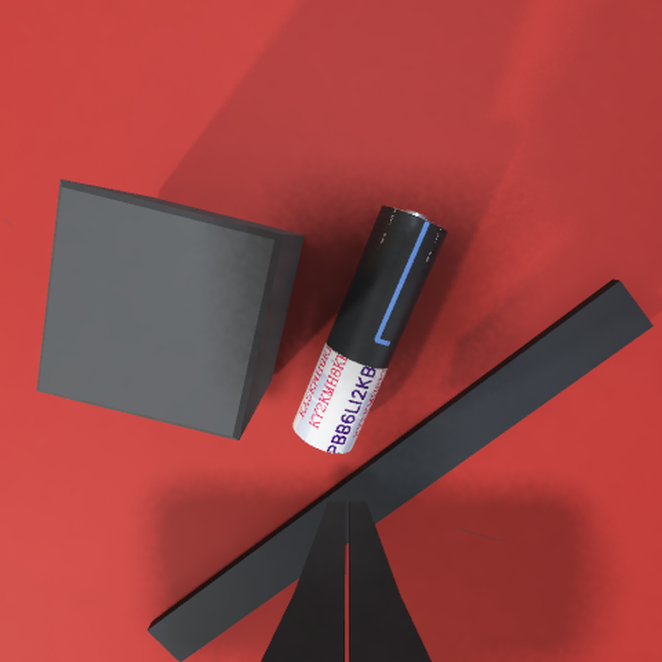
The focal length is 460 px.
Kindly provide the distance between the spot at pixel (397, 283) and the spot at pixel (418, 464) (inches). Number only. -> 2
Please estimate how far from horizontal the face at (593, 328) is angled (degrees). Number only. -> 0
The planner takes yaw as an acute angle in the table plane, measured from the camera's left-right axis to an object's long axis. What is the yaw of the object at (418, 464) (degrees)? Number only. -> 40
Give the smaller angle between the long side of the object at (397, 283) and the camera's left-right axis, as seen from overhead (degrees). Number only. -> 68
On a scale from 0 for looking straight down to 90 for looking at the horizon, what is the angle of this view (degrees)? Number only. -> 12
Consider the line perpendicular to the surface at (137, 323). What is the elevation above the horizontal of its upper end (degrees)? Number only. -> 90
